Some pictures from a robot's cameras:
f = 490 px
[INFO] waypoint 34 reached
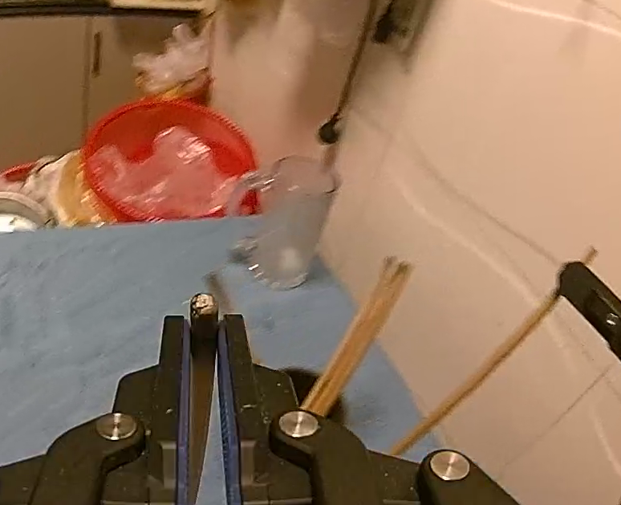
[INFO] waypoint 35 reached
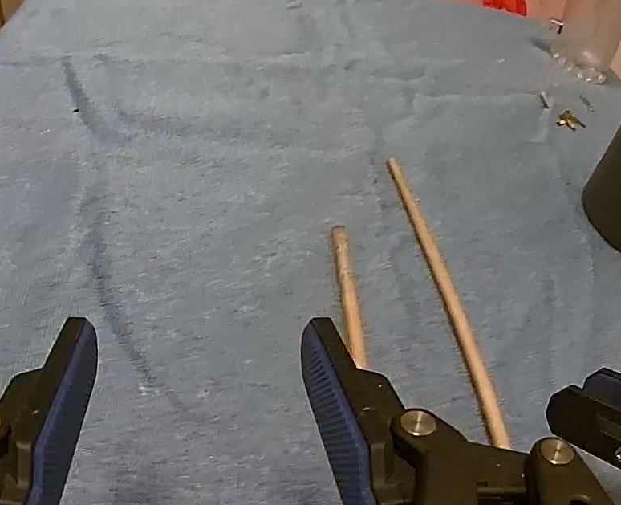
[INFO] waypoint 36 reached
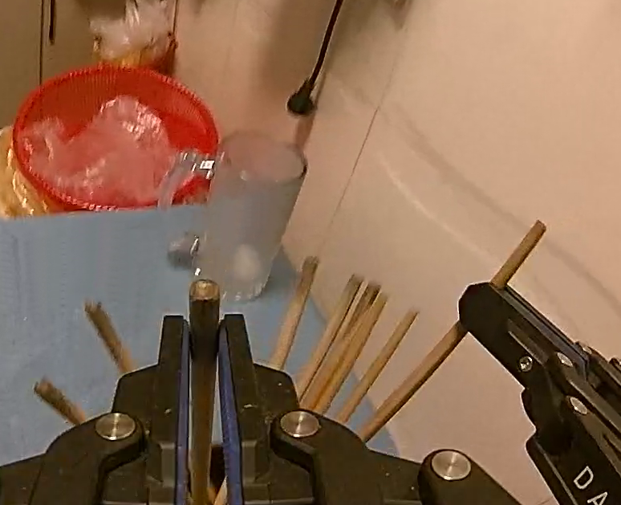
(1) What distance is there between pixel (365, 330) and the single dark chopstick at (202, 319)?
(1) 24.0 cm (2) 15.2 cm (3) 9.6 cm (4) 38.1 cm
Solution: 2
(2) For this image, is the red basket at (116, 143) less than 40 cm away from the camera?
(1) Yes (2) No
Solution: 2
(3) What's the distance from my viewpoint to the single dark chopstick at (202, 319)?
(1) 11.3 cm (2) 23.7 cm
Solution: 1
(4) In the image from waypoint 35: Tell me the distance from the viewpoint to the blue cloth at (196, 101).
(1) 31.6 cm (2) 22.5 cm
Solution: 1
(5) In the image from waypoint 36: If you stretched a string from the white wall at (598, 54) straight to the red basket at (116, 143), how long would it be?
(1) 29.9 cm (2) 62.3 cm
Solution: 2
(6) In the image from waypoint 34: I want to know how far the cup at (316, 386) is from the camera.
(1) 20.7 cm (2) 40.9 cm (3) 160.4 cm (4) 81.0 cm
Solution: 2
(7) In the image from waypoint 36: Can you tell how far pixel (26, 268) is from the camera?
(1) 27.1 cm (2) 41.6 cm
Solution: 2
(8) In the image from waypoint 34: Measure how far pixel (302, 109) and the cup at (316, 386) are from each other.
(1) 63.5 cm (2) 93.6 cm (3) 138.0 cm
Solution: 1
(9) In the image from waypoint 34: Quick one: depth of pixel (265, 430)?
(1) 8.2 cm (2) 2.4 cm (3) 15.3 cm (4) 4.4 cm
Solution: 1
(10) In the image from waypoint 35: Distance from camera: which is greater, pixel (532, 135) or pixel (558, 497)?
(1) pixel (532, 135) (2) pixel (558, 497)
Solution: 1
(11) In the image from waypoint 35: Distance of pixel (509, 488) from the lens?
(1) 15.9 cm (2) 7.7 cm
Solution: 2
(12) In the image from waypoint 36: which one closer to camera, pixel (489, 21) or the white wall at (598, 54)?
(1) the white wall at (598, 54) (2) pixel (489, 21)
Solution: 1
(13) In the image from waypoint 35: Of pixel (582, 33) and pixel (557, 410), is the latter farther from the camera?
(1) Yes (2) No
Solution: 2
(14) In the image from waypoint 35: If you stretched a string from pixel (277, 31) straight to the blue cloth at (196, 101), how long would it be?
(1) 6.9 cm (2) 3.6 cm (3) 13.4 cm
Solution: 3
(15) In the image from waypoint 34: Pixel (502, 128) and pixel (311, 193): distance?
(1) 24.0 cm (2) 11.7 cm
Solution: 1
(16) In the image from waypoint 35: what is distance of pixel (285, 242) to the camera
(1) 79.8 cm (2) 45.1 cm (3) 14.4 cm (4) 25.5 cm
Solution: 4
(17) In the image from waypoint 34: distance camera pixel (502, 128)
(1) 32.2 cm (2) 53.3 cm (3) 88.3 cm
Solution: 2
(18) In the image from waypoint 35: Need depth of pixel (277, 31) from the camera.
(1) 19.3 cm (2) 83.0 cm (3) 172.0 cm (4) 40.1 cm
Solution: 4
